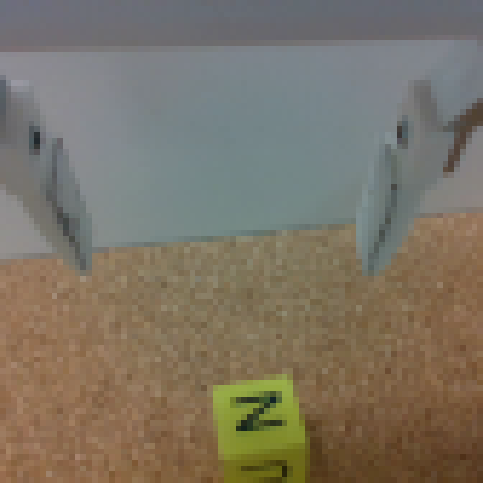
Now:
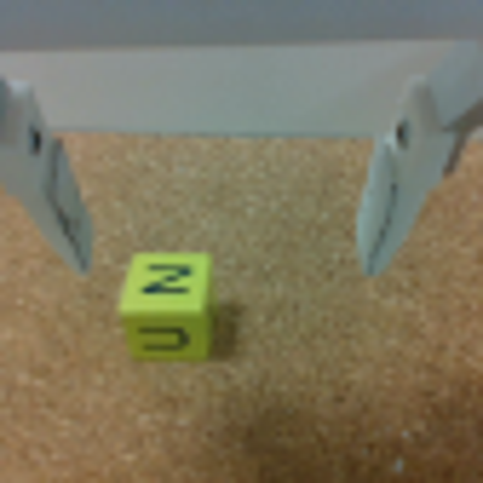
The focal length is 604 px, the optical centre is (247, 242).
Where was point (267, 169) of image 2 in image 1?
[285, 266]
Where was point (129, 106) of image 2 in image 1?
[129, 220]
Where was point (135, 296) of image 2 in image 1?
[230, 437]
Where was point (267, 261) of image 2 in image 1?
[323, 365]
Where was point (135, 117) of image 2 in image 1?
[135, 231]
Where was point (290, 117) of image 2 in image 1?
[292, 210]
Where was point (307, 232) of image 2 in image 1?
[348, 326]
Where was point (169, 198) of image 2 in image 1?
[198, 311]
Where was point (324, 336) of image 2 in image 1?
[408, 435]
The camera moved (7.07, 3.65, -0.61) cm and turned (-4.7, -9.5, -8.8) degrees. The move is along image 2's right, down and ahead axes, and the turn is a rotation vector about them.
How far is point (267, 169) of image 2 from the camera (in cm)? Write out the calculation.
Match in image 1: (285, 266)
Lens distortion: small
With the camera's turn undone = (285, 266) rotated by (4.7, 9.5, 8.8) degrees = (387, 230)
Disparity in x = 387 − 267 = 120 px
Pixels from centre = 387 − 247 = 140 px
Depth = (focal length × move right − pixels from centre × move ahead) / disparity = (604 × 7.07 − 140 × (-0.61)) / 120 = (4270.28 − (-85.4)) / 120 = 4355.68 / 120 = 36.3 cm
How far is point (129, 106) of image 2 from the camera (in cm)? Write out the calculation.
Match in image 1: (129, 220)
Lens distortion: small
With the camera's turn undone = (129, 220) rotated by (4.7, 9.5, 8.8) degrees = (238, 161)
Disparity in x = 238 − 129 = 109 px
Pixels from centre = 238 − 247 = -9 px
Depth = (focal length × move right − pixels from centre × move ahead) / disparity = (604 × 7.07 − (-9) × (-0.61)) / 109 = (4270.28 − 5.49) / 109 = 4264.79 / 109 = 39.1 cm
